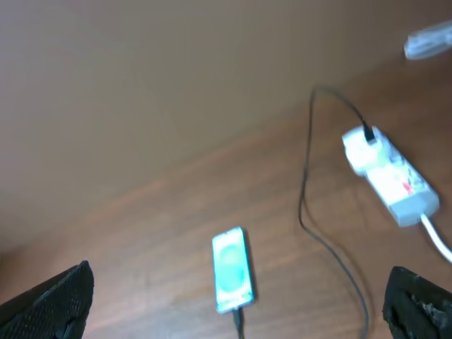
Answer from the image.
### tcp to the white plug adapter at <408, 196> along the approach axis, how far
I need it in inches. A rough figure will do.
13 inches

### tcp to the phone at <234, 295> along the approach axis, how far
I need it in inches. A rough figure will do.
12 inches

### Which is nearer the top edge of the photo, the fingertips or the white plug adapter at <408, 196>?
The white plug adapter at <408, 196>

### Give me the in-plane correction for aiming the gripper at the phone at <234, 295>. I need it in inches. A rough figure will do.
Left by 0 inches, down by 13 inches

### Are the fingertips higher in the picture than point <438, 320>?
Yes

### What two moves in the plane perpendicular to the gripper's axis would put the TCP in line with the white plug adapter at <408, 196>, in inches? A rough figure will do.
Right by 10 inches, down by 6 inches

